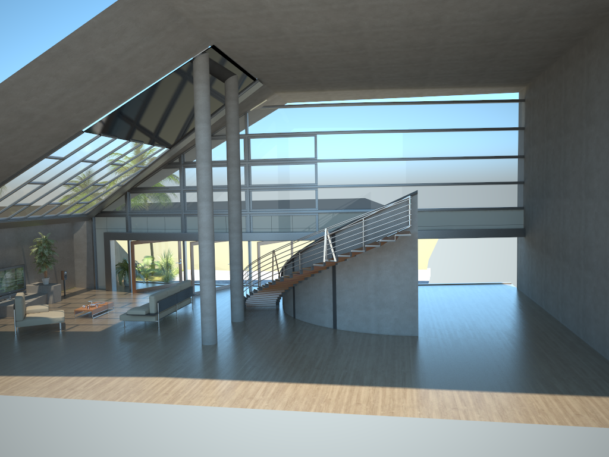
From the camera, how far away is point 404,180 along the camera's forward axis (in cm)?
1839

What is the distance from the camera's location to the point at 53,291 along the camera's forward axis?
18212mm

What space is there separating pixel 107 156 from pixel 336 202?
25.0ft

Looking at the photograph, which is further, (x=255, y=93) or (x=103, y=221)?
(x=103, y=221)

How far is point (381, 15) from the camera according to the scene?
10.5 metres

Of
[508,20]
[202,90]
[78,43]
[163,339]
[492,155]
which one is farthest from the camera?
[492,155]

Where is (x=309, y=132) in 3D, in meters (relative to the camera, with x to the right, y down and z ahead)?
(0.18, -3.35, 18.37)

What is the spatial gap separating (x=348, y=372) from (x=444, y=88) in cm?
1135

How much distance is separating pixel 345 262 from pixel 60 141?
7684mm

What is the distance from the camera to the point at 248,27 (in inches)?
437

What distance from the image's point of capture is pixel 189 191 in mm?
19343

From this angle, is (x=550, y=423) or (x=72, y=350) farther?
(x=72, y=350)

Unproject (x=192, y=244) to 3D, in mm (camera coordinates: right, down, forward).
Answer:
(-4027, 566, 18944)

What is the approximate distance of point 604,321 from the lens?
11.3 meters

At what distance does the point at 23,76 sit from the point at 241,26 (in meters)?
4.32

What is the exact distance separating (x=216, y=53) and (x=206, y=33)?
47.5 inches

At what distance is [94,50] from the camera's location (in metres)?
9.90

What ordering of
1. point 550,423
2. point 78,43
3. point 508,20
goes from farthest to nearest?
point 508,20 > point 78,43 > point 550,423

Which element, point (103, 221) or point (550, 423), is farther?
point (103, 221)

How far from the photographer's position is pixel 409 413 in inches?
337

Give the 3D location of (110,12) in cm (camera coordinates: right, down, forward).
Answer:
(-332, -370, 905)

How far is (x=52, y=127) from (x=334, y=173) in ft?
30.8

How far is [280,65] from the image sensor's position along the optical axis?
1438 centimetres
